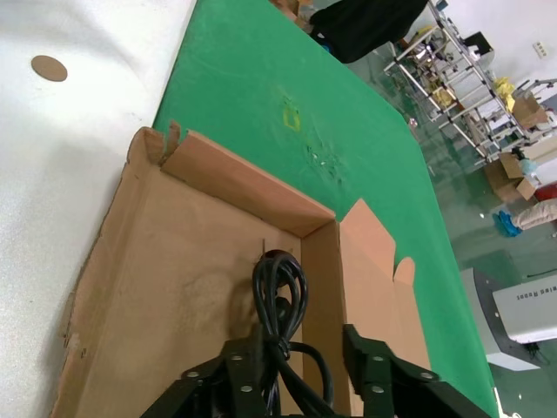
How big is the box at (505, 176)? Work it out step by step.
Actual span ≈ 60.5 cm
Endpoints: (496, 161), (519, 198)
Apparent span = √((519 - 496)² + (198 - 161)²) = 44 px
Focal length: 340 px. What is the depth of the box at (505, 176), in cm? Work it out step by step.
Distance = focal length × actual span / apparent span = 340 × 60.5 / 44 = 467.5 cm
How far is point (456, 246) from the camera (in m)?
3.105
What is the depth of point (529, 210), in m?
4.331
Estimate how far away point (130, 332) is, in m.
0.227
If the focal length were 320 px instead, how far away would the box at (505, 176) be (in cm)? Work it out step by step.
Distance = focal length × actual span / apparent span = 320 × 60.5 / 44 = 440.0 cm
